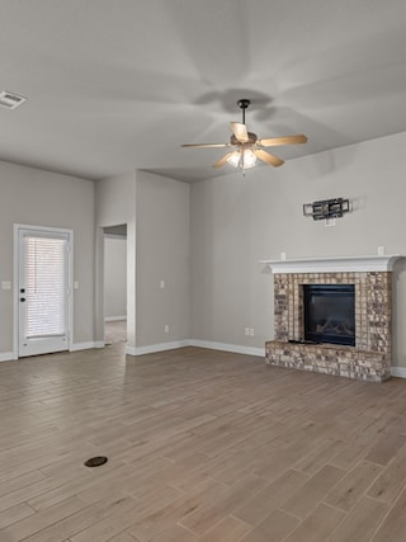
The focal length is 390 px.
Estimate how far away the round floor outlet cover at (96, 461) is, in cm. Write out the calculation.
Opposite edges: (83, 463), (108, 460)
Physical span: about 16.9 cm
Apparent span = sqrt((108 - 83)^2 + (463 - 460)^2) = 25 px
Depth = focal length * physical span / apparent span = 390 * 16.9 / 25 = 263.6 cm
